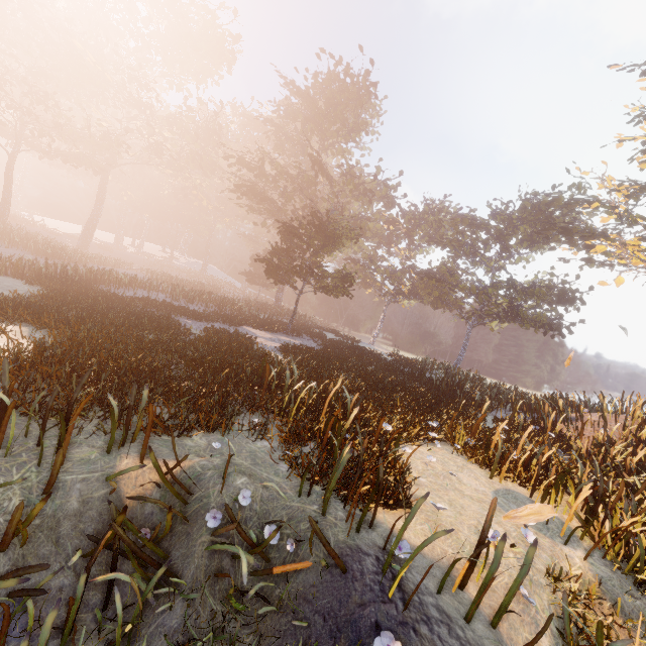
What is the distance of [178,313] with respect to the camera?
17.4 meters

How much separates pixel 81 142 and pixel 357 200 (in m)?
32.0

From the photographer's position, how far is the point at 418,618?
3443mm

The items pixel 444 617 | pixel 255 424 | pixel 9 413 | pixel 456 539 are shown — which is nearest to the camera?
pixel 444 617

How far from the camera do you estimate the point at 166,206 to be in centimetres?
6662

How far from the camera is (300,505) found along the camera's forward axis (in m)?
4.70

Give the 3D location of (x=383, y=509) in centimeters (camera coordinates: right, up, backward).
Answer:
(95, -295, -511)

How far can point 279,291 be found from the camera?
39.2 m

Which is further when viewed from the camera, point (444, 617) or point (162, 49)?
point (162, 49)

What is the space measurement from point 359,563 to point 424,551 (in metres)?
1.14

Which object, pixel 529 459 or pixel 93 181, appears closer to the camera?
pixel 529 459

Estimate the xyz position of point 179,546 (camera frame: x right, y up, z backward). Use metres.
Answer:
(-1.79, -2.78, -4.02)

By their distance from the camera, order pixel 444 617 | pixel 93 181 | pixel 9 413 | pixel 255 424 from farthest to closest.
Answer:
pixel 93 181 > pixel 255 424 > pixel 9 413 > pixel 444 617

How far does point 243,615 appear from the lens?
3760mm

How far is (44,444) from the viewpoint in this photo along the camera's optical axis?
4406 millimetres

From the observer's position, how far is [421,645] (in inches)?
126

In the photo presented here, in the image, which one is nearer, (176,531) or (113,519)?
(113,519)

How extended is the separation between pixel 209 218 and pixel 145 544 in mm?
76385

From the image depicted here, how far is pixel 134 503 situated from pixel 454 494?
5.53 meters

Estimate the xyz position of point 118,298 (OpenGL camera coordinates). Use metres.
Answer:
(-10.06, 1.22, -15.89)

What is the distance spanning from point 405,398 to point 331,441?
6.74 meters

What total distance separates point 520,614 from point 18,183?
89.8 meters

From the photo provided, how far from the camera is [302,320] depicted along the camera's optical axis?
3531 cm
